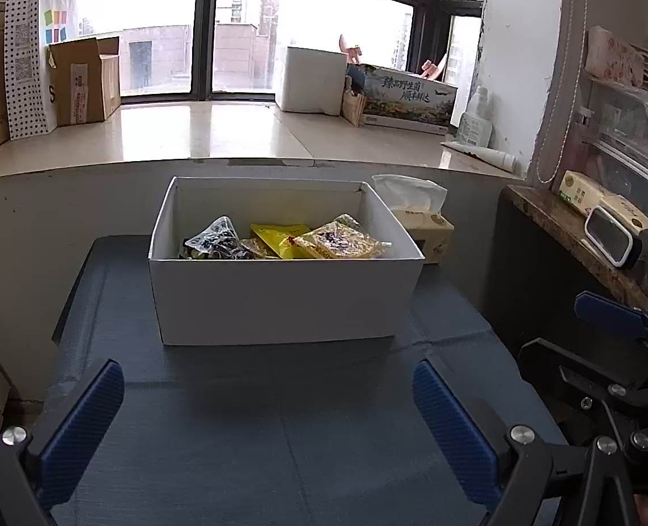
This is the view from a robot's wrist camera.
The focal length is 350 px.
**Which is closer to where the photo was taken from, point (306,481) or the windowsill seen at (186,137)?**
Point (306,481).

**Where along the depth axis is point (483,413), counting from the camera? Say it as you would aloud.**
Eight centimetres.

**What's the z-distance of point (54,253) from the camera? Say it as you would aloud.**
Forty-nine centimetres.

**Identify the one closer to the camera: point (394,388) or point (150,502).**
Point (150,502).

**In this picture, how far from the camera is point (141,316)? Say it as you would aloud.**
Thirty-nine centimetres.

